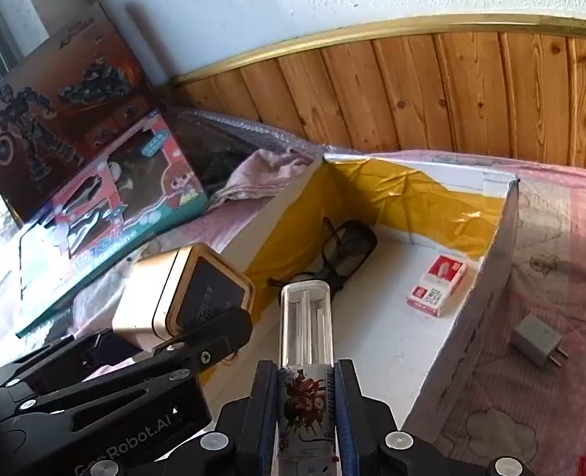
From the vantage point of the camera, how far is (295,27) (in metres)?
0.517

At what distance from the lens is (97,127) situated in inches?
27.74

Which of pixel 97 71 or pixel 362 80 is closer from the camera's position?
pixel 362 80

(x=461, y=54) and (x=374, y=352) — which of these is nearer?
(x=374, y=352)

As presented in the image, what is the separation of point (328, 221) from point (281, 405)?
34.1 centimetres

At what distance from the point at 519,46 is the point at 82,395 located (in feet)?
1.725

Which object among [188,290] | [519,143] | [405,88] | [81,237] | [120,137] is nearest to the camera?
[188,290]

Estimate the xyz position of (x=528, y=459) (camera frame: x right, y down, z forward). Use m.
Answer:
(0.184, 0.166, 0.198)

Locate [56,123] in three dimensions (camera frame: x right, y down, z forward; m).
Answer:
(-0.530, -0.274, 0.663)

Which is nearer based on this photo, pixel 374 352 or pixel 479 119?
pixel 374 352

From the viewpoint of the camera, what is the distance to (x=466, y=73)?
41.9 centimetres

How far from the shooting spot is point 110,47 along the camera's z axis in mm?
641

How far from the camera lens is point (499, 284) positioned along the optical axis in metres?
0.275

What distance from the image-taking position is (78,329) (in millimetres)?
496

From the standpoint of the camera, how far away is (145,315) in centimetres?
15.5

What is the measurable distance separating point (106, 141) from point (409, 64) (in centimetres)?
63.9

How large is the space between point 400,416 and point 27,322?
66.3cm

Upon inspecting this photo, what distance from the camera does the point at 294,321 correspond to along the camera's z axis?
4.99 inches

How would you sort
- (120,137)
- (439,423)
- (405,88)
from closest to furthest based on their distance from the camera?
(439,423), (405,88), (120,137)

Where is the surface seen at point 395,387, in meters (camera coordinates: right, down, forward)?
(0.092, 0.133, 0.297)

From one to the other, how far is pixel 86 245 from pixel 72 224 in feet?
0.301

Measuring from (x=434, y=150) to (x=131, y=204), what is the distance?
0.532 metres

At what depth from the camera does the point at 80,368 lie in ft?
0.499
